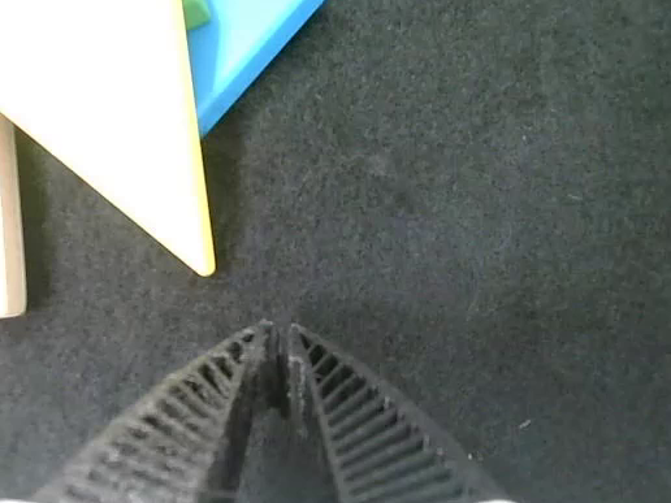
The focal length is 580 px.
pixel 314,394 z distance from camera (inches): 4
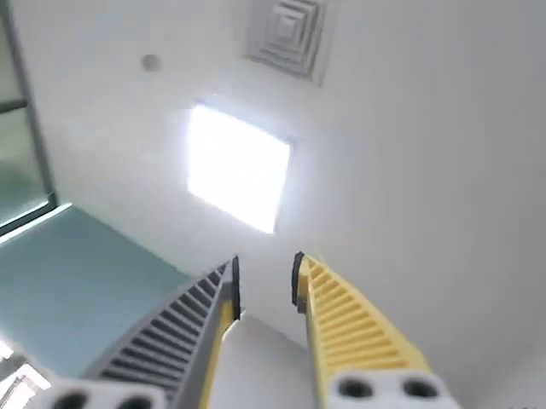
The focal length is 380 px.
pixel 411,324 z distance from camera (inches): 48
